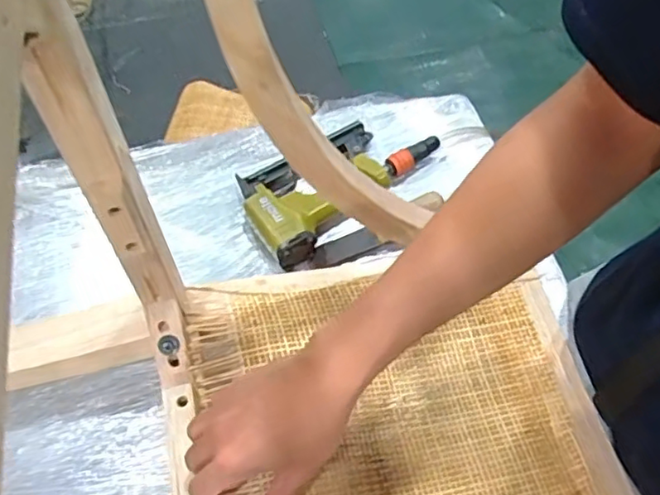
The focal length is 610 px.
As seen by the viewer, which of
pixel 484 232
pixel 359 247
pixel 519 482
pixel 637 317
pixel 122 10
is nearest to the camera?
pixel 484 232

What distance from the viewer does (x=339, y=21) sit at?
2.04 meters

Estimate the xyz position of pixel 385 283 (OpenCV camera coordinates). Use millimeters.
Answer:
(37, 24, 412)

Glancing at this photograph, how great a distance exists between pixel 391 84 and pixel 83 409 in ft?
5.05

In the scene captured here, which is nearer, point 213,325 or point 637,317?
point 637,317

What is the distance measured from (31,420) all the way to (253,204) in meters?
0.32

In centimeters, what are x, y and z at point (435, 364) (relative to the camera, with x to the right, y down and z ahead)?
(10.3, 11.4, 59.7)

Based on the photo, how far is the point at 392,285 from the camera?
0.41m

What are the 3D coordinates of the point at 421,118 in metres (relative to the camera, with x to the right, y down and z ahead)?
(0.122, -0.173, 0.824)

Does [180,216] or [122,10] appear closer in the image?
[180,216]

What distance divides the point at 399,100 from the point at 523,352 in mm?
406

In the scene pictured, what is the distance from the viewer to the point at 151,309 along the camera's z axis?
524mm

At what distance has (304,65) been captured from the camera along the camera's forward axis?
190.3 cm

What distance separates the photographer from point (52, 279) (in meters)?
0.69

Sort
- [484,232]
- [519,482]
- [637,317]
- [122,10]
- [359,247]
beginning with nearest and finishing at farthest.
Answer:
[484,232], [637,317], [519,482], [359,247], [122,10]

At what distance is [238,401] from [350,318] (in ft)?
0.33

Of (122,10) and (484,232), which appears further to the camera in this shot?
(122,10)

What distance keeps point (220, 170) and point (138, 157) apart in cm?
10.8

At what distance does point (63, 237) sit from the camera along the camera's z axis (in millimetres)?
711

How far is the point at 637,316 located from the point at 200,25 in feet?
6.43

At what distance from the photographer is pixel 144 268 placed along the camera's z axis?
0.48 metres

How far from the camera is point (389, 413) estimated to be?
56.2 centimetres

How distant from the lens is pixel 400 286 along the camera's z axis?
404 millimetres
